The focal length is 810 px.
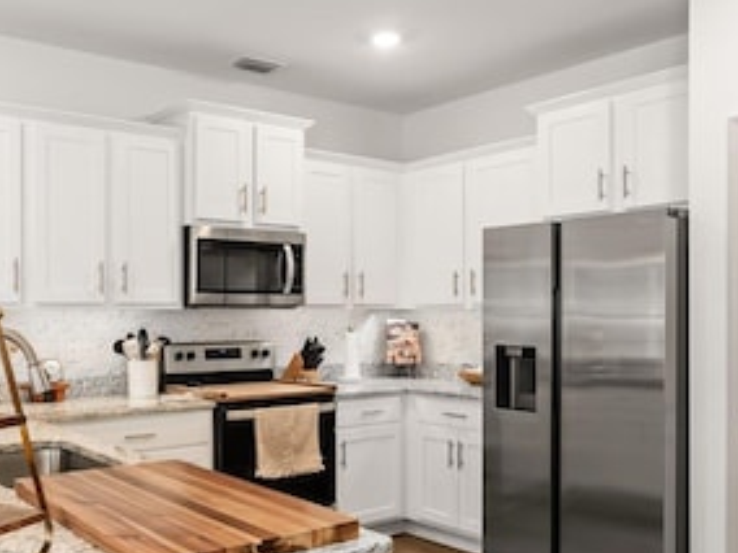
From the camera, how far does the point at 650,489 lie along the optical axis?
3.52 metres

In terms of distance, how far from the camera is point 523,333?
13.3 ft

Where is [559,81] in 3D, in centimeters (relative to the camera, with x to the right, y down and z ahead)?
(109, -113, 504)

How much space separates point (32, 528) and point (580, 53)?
4.01 metres

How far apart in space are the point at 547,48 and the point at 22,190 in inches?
111

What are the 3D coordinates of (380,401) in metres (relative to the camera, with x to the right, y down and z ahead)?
(0.05, 0.75, 4.84)

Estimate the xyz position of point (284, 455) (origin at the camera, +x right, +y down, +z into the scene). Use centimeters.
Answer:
(-45, 95, 418)

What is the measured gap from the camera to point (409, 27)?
4.17 metres

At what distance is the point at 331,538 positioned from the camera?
1453mm

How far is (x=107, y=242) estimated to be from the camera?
4.02m

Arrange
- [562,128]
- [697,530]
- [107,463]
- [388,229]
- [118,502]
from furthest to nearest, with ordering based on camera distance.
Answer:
[388,229] > [562,128] > [697,530] > [107,463] > [118,502]

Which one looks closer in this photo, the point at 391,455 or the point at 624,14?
the point at 624,14

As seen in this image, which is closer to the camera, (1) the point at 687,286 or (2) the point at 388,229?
(1) the point at 687,286

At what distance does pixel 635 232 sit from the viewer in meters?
3.63

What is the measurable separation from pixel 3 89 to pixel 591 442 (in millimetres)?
3327

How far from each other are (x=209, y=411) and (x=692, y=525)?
2224 millimetres

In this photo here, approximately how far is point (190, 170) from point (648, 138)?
2.27m

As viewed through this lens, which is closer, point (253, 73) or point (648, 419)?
point (648, 419)

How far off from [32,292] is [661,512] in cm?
298

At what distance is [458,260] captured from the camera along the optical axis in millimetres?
5117

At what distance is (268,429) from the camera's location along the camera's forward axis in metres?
4.14

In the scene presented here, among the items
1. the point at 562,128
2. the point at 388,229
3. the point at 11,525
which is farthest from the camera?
the point at 388,229

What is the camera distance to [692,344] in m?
3.58
